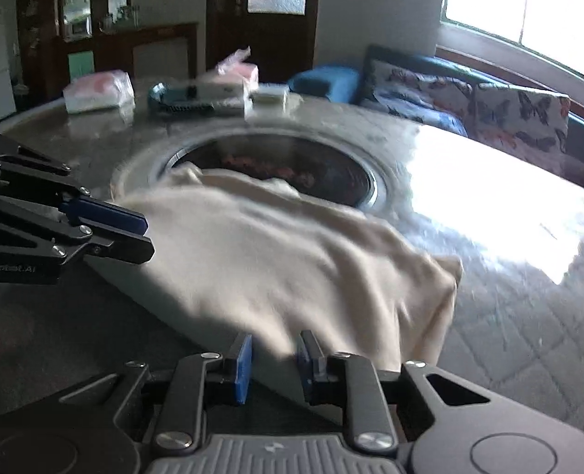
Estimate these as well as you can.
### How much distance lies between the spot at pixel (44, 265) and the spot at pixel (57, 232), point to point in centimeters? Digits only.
2.1

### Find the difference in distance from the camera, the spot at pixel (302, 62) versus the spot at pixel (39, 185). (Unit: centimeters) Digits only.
210.8

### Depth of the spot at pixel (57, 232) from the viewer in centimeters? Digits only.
14.4

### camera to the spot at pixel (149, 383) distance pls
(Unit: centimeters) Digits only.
7.8

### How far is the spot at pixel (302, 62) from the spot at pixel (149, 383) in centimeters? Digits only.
256.4

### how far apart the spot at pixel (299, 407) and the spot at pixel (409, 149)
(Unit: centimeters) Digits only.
42.0

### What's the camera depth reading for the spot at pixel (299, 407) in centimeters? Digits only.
16.3

